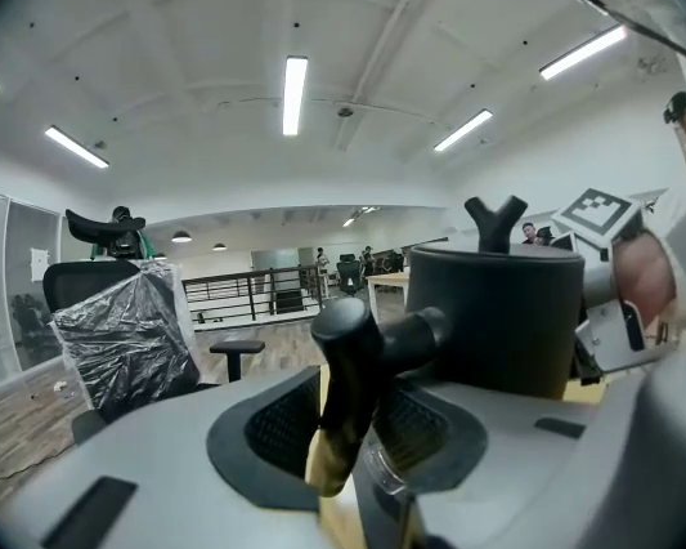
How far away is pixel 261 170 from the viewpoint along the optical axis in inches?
130.80

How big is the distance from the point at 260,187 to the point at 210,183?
0.996 m

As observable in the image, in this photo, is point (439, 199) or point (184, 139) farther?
point (439, 199)

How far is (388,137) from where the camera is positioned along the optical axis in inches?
132.44

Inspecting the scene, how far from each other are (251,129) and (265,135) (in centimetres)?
29.7

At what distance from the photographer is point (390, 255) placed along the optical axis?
5410 mm

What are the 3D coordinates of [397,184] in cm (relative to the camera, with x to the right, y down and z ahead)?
(124.2, -205.8, 412.4)

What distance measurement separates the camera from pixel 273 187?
3.435 metres

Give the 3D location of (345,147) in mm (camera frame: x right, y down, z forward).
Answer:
(50, -2649, 3608)

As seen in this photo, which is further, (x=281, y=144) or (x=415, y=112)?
(x=281, y=144)

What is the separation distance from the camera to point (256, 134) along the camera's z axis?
9.613 ft

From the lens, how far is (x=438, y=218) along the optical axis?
4899 millimetres

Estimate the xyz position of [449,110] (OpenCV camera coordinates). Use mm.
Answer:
(1876, -2881, 2516)

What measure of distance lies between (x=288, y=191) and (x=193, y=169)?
6.473 ft

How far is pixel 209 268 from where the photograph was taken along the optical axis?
4551 mm

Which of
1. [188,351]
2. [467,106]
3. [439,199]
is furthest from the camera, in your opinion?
[439,199]

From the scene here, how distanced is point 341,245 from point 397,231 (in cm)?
183.5

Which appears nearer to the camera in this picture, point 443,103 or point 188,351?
point 188,351

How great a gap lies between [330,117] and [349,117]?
1.146 ft

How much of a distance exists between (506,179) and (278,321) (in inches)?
206.59

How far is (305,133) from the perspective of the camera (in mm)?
3174

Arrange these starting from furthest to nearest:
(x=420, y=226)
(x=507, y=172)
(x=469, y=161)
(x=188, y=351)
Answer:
1. (x=420, y=226)
2. (x=469, y=161)
3. (x=507, y=172)
4. (x=188, y=351)

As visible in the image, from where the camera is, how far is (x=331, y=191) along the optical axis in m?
3.750
